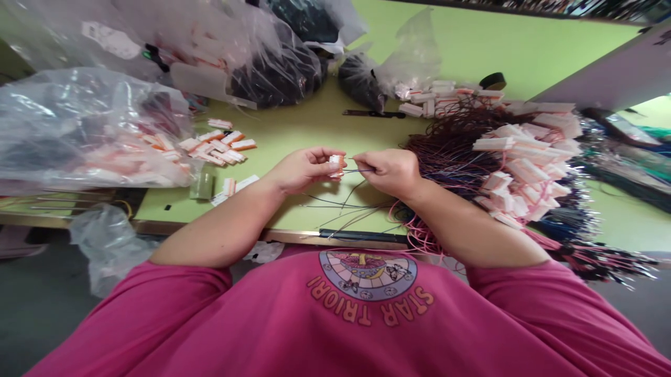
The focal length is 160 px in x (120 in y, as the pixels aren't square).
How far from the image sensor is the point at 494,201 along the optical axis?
223 millimetres

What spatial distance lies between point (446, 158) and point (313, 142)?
26.0cm

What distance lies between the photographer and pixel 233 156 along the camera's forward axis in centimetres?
32.4

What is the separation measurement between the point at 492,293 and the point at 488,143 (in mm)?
257

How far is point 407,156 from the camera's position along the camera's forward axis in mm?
205

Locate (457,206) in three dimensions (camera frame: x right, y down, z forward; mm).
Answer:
(164, 31, 228)

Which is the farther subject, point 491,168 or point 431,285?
point 491,168

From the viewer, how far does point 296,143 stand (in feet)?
1.16

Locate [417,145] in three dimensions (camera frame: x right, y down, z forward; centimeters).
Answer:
(15.1, -11.2, 31.6)

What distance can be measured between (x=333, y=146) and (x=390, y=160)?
7.63 inches

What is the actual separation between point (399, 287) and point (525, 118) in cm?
46.9

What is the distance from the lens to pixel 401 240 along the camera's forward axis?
310mm

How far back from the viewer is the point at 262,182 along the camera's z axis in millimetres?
231

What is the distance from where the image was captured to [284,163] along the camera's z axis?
0.24 metres

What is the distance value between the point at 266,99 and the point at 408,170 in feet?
1.18

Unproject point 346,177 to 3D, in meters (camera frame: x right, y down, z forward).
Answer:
(0.018, -0.036, 0.366)

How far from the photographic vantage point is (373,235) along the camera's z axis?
1.008 feet

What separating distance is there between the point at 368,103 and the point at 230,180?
0.37 m

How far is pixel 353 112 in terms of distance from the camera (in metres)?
0.38

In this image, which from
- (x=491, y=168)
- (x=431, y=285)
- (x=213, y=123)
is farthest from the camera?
(x=213, y=123)

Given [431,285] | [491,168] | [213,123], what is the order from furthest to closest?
[213,123]
[491,168]
[431,285]
